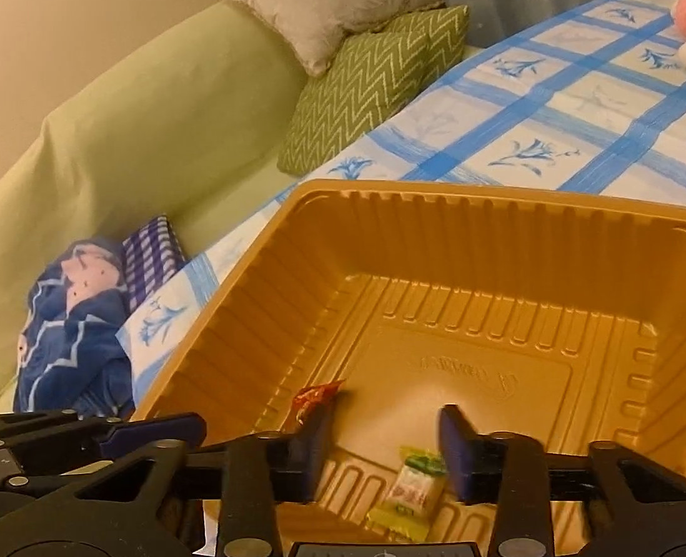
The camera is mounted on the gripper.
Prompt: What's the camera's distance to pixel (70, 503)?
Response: The camera sees pixel (70, 503) at a depth of 6.2 cm.

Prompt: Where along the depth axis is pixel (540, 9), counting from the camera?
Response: Pixel (540, 9) sits 80.5 cm from the camera.

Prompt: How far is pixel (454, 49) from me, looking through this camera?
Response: From where the picture was taken, pixel (454, 49) is about 89.8 cm away.

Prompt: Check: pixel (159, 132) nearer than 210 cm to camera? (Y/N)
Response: Y

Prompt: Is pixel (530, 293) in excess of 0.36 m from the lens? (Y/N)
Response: N

